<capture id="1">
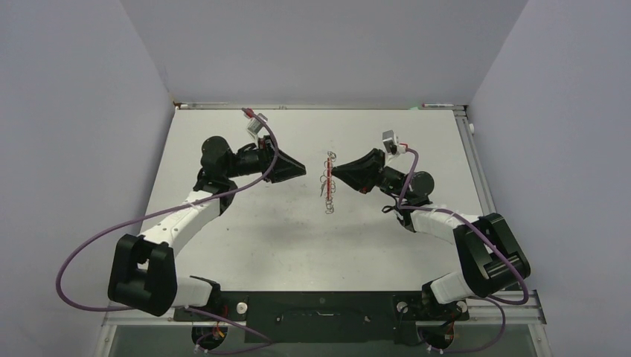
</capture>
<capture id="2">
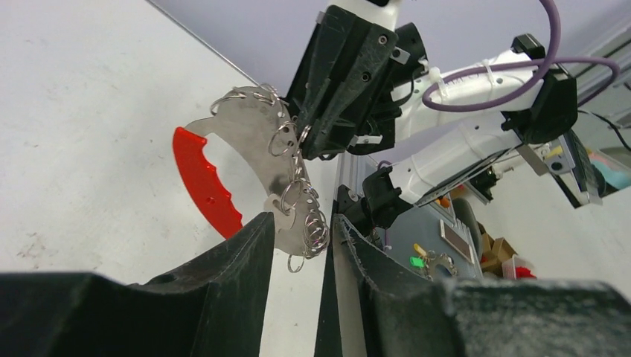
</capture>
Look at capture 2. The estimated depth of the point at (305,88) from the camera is 26.0 centimetres.
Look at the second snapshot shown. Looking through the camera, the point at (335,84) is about 24.0 centimetres away.
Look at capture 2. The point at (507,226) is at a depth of 244.5 centimetres.
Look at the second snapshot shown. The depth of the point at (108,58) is 49.7 centimetres.
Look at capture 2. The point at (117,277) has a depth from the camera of 34.2 centimetres.
